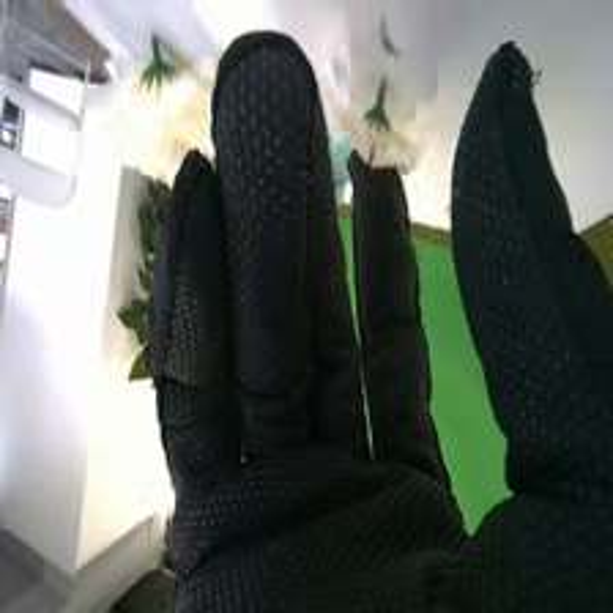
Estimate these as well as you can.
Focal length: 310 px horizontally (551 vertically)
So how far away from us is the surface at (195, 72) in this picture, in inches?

6.5 inches

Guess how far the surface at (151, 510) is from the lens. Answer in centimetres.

336.1 centimetres

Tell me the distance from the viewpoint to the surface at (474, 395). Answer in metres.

1.047 metres

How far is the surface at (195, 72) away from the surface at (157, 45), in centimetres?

2.3 centimetres

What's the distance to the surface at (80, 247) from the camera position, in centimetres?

257.8 centimetres

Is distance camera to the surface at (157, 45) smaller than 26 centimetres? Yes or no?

yes

